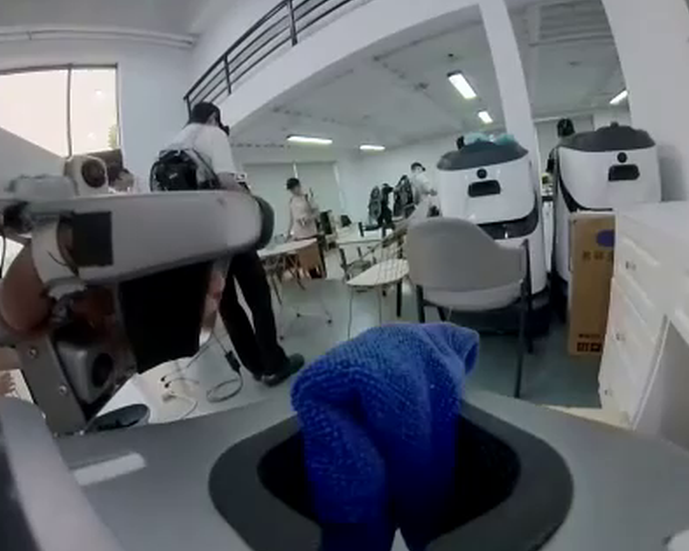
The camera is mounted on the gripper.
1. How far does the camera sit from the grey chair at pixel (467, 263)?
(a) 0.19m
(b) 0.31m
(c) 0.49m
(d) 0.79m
d
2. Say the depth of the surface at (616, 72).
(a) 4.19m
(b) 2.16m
b
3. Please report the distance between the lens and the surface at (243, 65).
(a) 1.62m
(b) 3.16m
b
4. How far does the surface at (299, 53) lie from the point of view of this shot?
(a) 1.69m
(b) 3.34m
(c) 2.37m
c
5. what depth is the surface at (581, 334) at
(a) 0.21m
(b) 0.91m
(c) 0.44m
b
